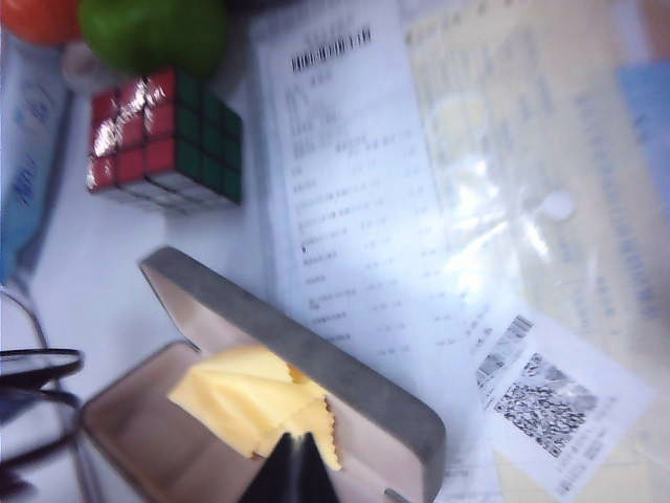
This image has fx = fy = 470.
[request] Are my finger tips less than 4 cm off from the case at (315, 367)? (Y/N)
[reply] N
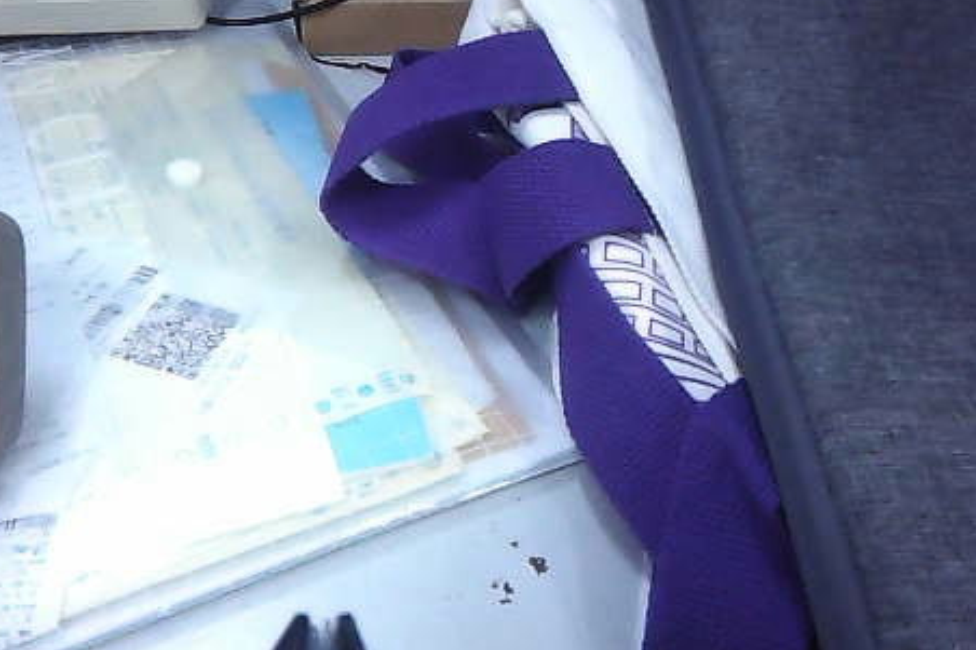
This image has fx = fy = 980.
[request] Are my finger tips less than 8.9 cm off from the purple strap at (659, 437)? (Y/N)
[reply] N
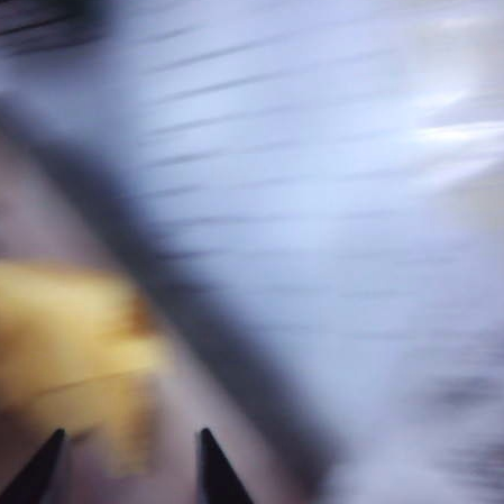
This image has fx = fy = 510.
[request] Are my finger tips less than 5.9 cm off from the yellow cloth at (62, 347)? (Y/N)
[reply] N
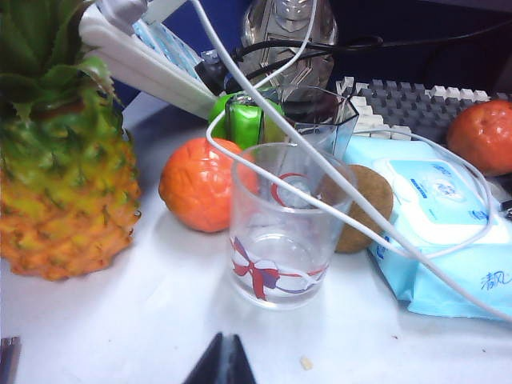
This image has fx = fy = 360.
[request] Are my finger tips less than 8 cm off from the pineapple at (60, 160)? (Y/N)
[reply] N
